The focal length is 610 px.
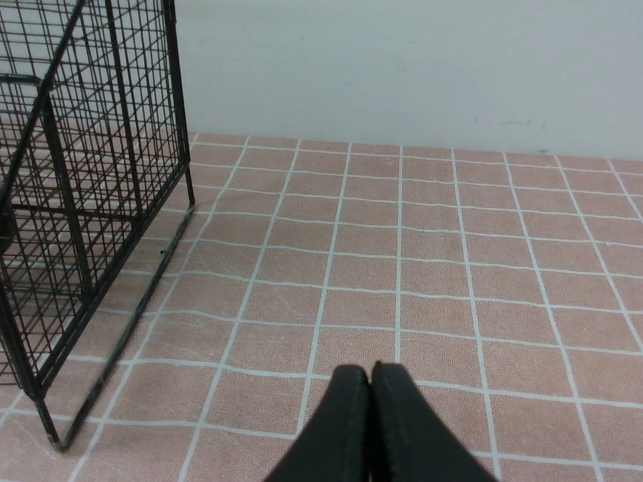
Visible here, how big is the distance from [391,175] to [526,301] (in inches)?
7.25

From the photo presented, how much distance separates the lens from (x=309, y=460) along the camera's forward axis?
0.259 ft

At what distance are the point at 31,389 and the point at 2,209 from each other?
8.6 centimetres

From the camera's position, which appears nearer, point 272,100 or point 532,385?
point 532,385

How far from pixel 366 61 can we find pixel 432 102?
7.2cm

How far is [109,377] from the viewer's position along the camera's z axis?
12.93 inches

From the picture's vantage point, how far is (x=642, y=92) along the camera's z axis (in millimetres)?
535

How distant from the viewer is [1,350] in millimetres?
337

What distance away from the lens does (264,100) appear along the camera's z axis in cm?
57.7

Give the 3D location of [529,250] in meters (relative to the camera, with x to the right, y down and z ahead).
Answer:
(0.153, 0.007, 0.440)

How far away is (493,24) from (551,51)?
0.188 ft

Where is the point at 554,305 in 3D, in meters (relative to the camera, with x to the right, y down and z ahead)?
(0.151, 0.042, 0.387)

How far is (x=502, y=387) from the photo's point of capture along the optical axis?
32.7 cm

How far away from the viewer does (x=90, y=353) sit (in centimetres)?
34.2

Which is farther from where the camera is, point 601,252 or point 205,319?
point 601,252

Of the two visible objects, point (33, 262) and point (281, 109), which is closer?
point (33, 262)

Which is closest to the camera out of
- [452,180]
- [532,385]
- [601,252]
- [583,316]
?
[532,385]

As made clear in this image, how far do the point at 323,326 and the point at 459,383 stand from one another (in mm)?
87

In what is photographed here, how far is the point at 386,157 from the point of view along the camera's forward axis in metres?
0.56

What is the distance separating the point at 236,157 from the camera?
1.802 ft

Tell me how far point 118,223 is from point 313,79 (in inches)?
9.23

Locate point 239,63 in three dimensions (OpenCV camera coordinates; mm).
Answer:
(-74, -161, 559)

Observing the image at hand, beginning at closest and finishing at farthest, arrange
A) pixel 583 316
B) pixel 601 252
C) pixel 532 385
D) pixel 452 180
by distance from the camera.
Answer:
pixel 532 385 → pixel 583 316 → pixel 601 252 → pixel 452 180
